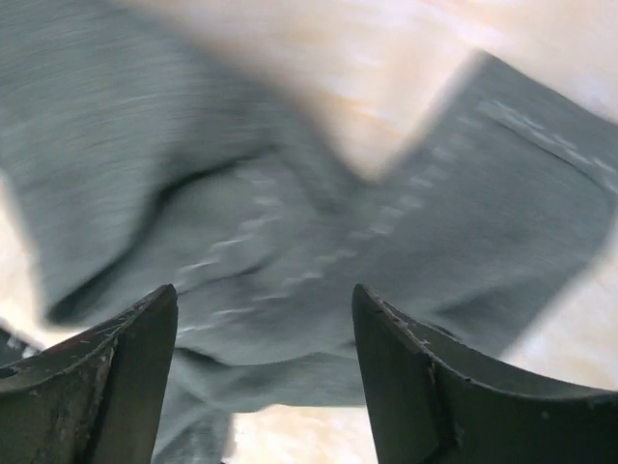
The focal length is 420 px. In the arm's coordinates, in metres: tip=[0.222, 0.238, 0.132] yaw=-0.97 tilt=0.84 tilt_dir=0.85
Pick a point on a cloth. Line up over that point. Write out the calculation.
Cloth: pixel (182, 184)
Going straight down, the gripper lands at: (317, 257)
Offset right in the image ≈ -0.086 m
Offset up in the image ≈ 0.046 m
Image right, in the arm's axes = (cos(yaw), sin(yaw)) = (cos(-0.97), sin(-0.97)) = (0.565, -0.825)
Image up, in the arm's axes = (-sin(yaw), cos(yaw)) = (0.825, 0.565)
Move = offset right * image right + offset up * image up = -0.086 * (0.565, -0.825) + 0.046 * (0.825, 0.565) = (-0.011, 0.097) m
Goal = tip + move = (0.222, 0.238) + (-0.011, 0.097) = (0.211, 0.335) m
Length of the move = sqrt((-0.011)^2 + 0.097^2) = 0.098 m
Lined up already (within 0.02 m)? 0.098 >= 0.02, so no
